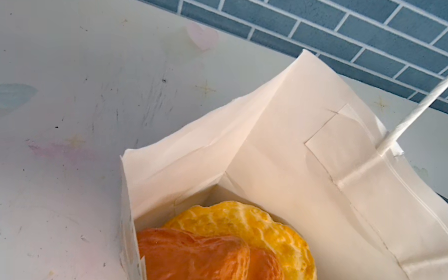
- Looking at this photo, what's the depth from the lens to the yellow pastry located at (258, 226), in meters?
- 0.228 m
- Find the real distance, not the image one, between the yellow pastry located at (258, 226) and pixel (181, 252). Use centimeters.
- 5.9 cm
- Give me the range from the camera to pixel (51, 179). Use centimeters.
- 38.3 cm
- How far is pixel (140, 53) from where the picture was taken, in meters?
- 0.511 m
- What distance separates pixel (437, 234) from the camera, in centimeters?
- 16.3 cm
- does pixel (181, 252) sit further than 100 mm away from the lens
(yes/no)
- yes
